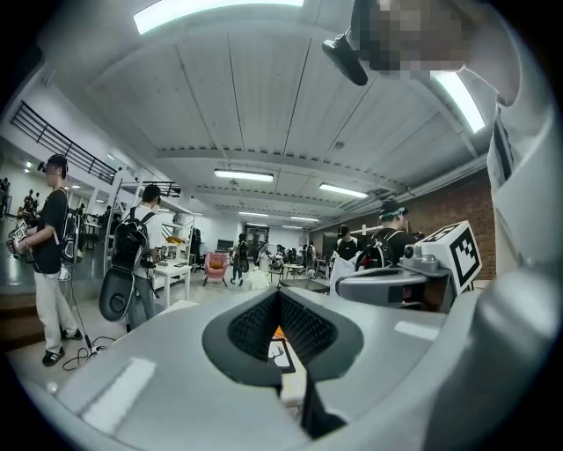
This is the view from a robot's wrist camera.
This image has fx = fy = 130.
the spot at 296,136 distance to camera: 1.862 metres.
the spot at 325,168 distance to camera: 2.375 metres.
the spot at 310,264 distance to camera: 4.319 metres.
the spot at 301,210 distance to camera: 4.697 metres.
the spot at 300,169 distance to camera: 2.691 metres.
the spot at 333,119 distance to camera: 1.463 metres.
